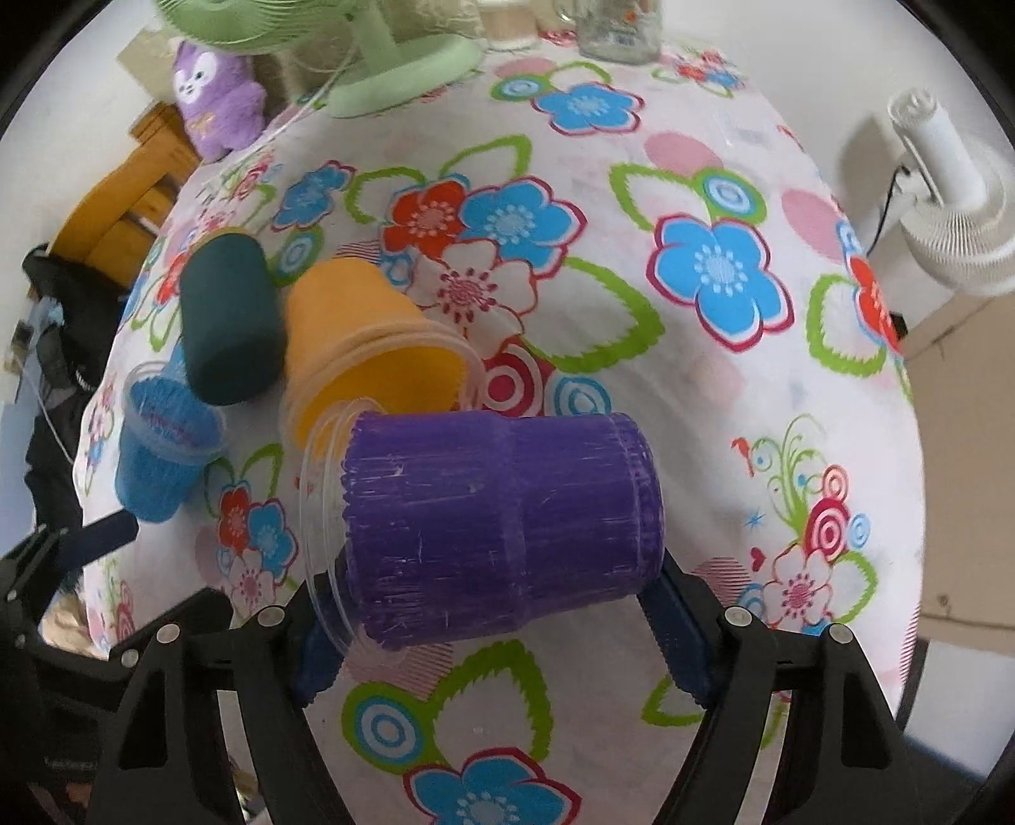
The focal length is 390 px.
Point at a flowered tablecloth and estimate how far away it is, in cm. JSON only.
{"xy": [710, 190], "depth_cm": 17.7}
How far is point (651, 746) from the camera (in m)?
0.122
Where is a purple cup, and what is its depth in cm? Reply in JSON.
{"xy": [500, 527], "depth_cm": 7.7}
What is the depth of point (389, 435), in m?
0.084
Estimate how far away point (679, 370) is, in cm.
15.8
